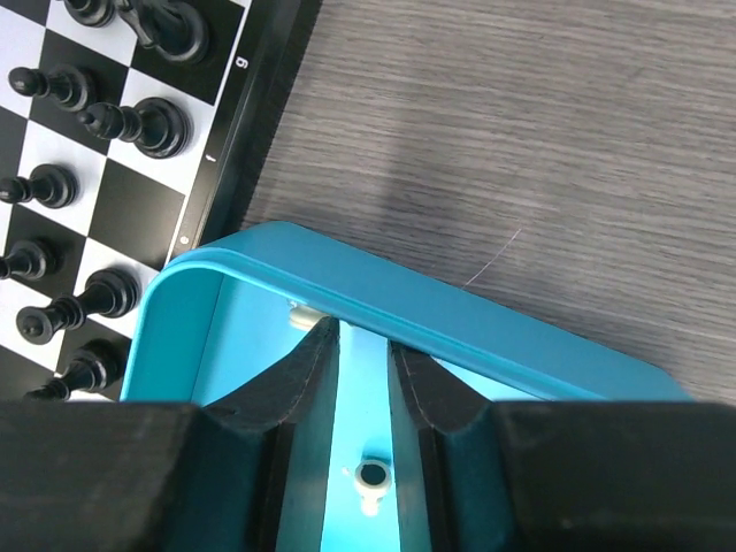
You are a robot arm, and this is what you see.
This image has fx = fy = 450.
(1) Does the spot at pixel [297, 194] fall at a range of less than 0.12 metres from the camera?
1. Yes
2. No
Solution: 2
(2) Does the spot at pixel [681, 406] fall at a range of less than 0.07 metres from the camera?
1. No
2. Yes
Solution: 2
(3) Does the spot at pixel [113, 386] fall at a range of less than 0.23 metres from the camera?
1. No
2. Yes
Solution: 2
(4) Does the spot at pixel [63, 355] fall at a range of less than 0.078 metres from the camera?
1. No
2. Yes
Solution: 1
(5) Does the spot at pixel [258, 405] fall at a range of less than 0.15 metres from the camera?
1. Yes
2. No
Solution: 1
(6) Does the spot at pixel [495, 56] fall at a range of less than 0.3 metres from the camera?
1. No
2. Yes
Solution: 2
